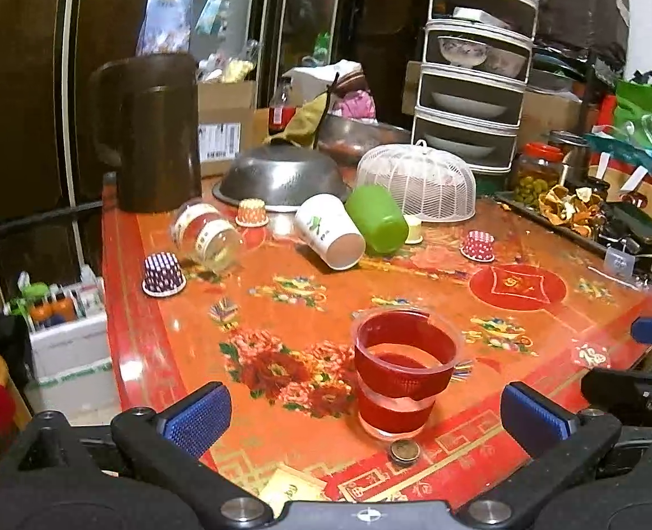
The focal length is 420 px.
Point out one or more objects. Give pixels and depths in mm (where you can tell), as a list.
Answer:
- small coin-like disc [405, 451]: 250 mm
- green cup [377, 219]: 496 mm
- white paper cup [331, 230]: 452 mm
- clear cup [403, 374]
- red patterned bench [522, 358]: 350 mm

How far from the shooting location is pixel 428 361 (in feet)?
0.880

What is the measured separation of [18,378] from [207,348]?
840mm

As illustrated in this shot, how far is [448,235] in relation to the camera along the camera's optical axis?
596 mm

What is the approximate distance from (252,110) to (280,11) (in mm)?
609

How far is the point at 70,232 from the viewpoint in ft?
3.501

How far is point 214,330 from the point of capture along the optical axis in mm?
361

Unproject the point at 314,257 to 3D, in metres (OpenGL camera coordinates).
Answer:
(-0.014, 0.009, -0.504)

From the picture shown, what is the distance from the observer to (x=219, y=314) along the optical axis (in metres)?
0.385

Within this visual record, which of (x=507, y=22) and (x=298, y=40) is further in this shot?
(x=298, y=40)

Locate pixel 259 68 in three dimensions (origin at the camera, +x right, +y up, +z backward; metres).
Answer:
(-0.219, 0.619, -1.202)

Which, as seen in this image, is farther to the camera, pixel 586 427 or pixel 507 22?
pixel 507 22

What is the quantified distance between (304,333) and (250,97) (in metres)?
0.565

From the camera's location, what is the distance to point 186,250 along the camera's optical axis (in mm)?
437

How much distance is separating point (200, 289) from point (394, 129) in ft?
2.154

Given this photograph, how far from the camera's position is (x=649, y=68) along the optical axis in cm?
95.0

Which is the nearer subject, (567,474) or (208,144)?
(567,474)

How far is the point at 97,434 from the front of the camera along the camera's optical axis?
0.085 metres
